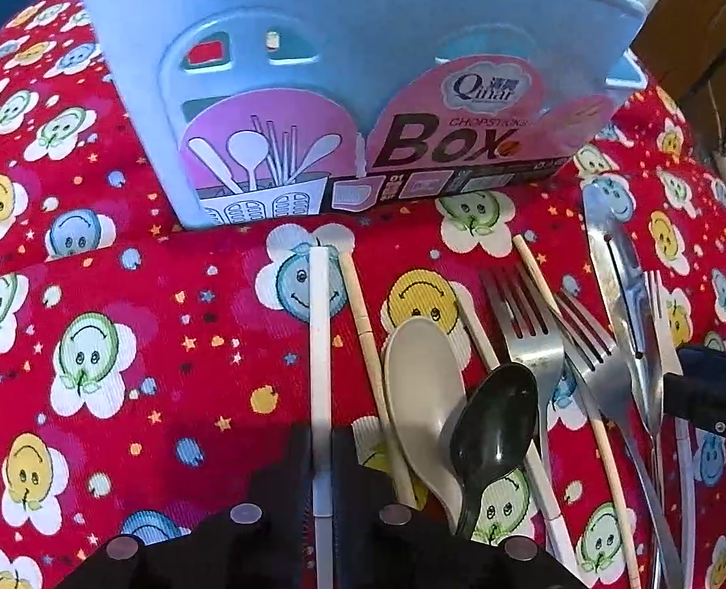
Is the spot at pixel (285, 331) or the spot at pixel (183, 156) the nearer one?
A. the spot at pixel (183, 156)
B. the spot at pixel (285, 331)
A.

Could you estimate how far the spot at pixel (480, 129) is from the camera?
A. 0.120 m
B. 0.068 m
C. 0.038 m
A.

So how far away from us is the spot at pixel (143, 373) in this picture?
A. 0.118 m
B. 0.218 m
A.

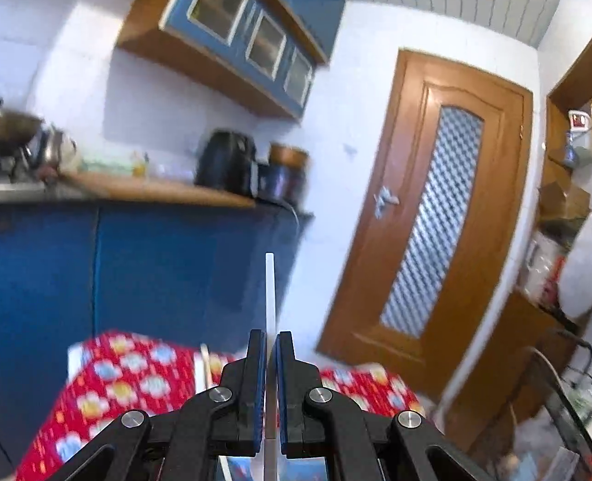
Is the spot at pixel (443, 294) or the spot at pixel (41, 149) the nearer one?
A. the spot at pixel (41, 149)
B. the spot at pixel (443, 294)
A.

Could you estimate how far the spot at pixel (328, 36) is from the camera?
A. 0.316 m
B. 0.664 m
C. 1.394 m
C.

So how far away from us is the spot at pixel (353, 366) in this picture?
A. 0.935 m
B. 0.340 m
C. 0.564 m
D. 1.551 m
D.

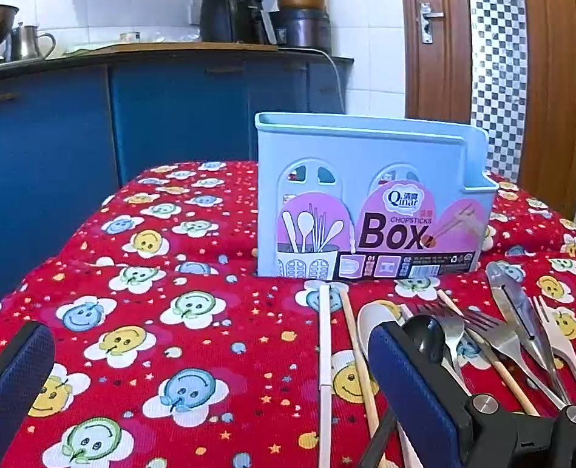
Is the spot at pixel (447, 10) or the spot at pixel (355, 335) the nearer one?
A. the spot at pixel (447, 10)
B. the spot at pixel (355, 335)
B.

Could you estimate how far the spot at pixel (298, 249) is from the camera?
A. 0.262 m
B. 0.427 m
A.

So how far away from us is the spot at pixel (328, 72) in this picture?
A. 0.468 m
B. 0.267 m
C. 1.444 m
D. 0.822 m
C.

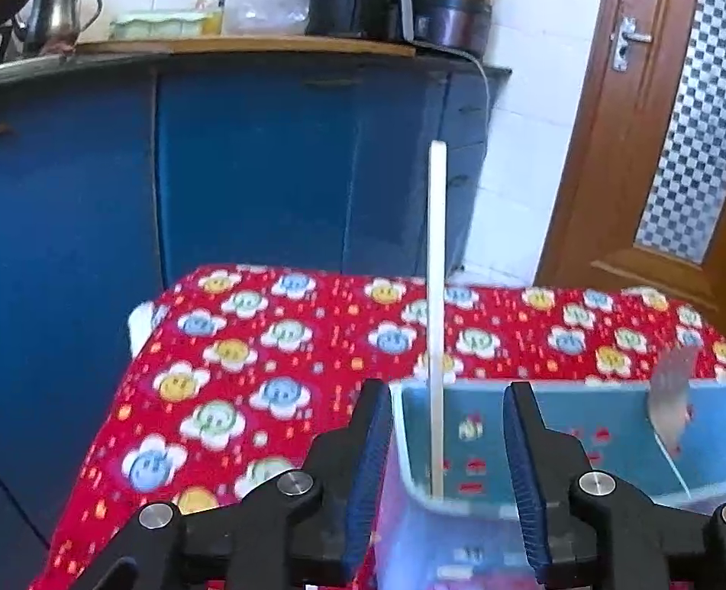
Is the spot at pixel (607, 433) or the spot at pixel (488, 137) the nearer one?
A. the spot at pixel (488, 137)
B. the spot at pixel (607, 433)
B.

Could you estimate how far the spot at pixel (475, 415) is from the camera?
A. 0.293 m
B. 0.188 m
B.

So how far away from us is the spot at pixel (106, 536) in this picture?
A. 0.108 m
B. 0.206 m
B.

